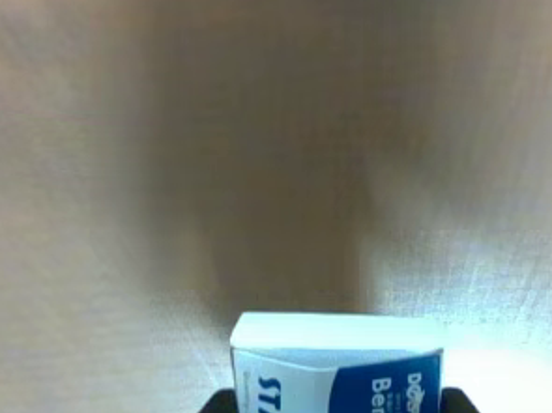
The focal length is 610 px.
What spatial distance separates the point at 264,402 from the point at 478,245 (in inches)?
2.71

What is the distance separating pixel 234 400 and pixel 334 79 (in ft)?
0.235

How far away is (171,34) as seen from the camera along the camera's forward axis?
133 mm

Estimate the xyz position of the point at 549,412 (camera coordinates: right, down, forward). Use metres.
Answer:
(0.062, 0.047, 0.133)

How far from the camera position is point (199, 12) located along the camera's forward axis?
13.2 cm

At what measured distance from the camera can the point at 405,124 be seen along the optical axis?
12.9 centimetres

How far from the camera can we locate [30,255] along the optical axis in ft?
0.473

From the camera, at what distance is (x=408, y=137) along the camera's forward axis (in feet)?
0.424

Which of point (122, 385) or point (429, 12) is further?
point (122, 385)

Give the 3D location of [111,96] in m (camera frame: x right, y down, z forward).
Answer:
(-0.035, -0.024, 0.137)

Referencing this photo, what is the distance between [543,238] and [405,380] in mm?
65

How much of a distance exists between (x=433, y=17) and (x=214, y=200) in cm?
6.1

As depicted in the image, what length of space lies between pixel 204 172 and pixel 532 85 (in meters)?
0.073

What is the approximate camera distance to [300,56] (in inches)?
5.12

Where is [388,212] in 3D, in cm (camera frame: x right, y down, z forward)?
(2.5, 0.1, 13.2)

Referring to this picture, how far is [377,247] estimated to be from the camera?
13.3 cm

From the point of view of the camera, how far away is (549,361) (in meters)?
0.131

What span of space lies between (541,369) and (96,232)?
10.5cm

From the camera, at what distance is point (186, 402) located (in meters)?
0.144
